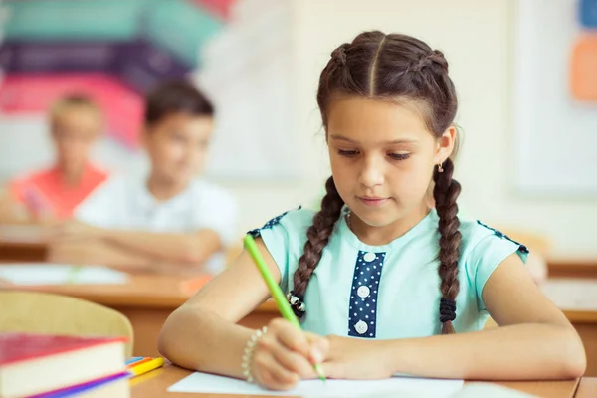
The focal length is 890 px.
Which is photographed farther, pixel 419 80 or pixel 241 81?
pixel 241 81

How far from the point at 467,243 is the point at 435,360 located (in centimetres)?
31

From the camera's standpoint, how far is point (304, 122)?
14.8 feet

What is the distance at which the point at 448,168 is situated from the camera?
1.50 m

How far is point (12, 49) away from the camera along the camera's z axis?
4938 millimetres

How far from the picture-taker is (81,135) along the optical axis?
481 centimetres

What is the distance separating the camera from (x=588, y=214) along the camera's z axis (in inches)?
163

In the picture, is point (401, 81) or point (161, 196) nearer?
point (401, 81)

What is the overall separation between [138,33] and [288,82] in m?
0.89

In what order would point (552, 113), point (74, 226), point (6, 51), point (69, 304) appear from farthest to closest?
point (6, 51)
point (552, 113)
point (74, 226)
point (69, 304)

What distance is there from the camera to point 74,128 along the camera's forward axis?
16.0ft

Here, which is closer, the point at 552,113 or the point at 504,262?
the point at 504,262

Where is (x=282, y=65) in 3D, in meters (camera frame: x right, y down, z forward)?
(-0.08, -0.68, 4.52)

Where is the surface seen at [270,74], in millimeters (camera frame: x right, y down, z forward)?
(-145, -638, 4539)

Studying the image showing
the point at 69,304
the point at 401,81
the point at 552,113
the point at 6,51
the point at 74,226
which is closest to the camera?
the point at 401,81

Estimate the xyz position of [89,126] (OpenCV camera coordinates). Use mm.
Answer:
(-1136, -391, 4820)

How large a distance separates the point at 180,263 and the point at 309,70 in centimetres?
155

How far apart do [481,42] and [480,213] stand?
0.81m

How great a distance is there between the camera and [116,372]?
37.3 inches

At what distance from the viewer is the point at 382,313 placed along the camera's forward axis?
55.9 inches

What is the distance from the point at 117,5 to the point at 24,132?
88 cm

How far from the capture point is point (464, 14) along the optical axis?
166 inches

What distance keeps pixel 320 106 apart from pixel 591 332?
3.03 ft
